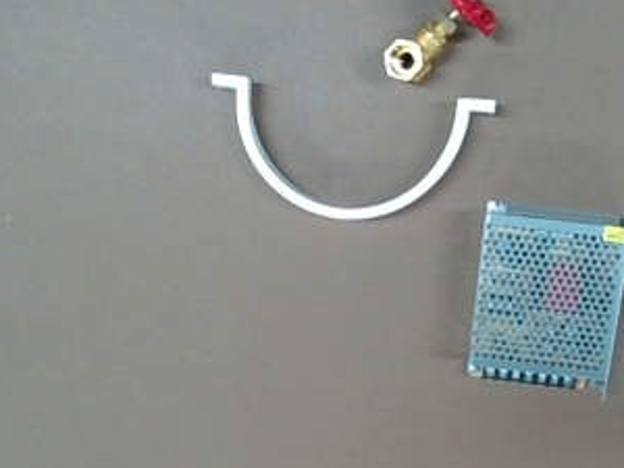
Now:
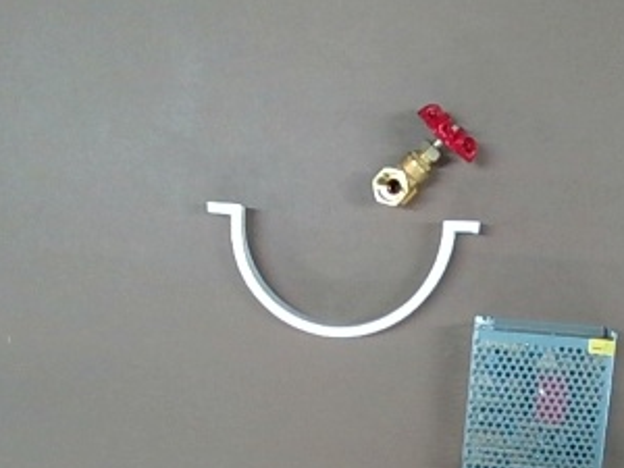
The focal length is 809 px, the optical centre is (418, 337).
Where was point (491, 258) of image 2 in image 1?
[506, 140]
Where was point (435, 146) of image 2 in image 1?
[451, 18]
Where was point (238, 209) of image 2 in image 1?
[244, 82]
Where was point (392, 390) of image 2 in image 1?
[400, 275]
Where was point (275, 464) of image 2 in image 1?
[280, 349]
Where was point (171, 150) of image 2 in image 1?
[174, 18]
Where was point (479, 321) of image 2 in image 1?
[491, 206]
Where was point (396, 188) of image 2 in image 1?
[409, 62]
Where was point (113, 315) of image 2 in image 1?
[115, 192]
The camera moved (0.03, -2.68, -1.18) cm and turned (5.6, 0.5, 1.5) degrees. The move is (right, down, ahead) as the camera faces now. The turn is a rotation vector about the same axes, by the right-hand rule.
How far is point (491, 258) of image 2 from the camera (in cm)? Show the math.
Same point in image 1: (506, 140)
Lens distortion: small
Without the rotation = (506, 140) rotated by (-5.6, -0.5, -1.5) degrees = (493, 220)
Disparity in y = 220 - 258 = -38 px
Pixels from centre = 220 - 337 = -117 px
Depth = (focal length * move down - pixels from centre * move ahead) / disparity = (809 * (-2.68) - (-117) * (-1.18)) / (-38) = (-2168.12 - 138.06) / (-38) = -2306.18 / (-38) = 60.7 cm
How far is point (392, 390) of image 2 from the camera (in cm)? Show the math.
Same point in image 1: (400, 275)
Lens distortion: small
Without the rotation = (400, 275) rotated by (-5.6, -0.5, -1.5) degrees = (392, 355)
Disparity in y = 355 - 390 = -35 px
Pixels from centre = 355 - 337 = 18 px
Depth = (focal length * move down - pixels from centre * move ahead) / disparity = (809 * (-2.68) - 18 * (-1.18)) / (-35) = (-2168.12 - (-21.24)) / (-35) = -2146.88 / (-35) = 61.3 cm
